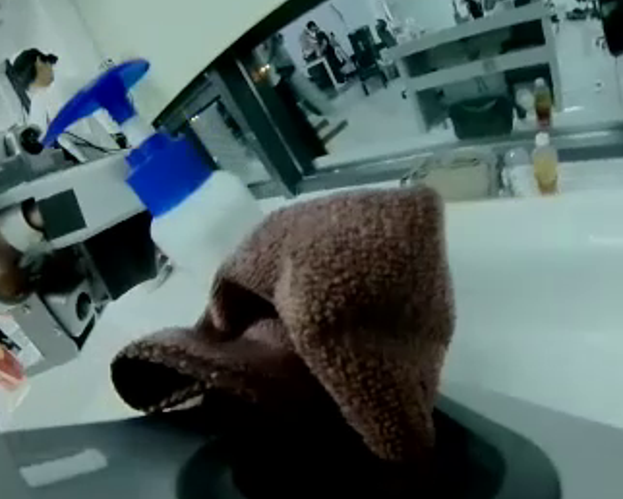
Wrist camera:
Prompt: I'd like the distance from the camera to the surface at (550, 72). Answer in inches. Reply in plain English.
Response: The camera sees the surface at (550, 72) at a depth of 43.2 inches.

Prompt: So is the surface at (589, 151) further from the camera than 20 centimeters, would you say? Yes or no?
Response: Yes

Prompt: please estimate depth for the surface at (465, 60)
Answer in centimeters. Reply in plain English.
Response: The distance from the camera to the surface at (465, 60) is 143.2 centimeters.

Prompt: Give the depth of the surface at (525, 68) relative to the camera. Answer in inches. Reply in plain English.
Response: The z-distance from the camera to the surface at (525, 68) is 48.3 inches.

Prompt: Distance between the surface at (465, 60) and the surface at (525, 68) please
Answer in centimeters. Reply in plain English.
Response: The surface at (465, 60) and the surface at (525, 68) are 38.3 centimeters apart.

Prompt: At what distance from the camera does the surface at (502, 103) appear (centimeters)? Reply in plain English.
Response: The surface at (502, 103) lies at roughly 87.2 centimeters from the camera.

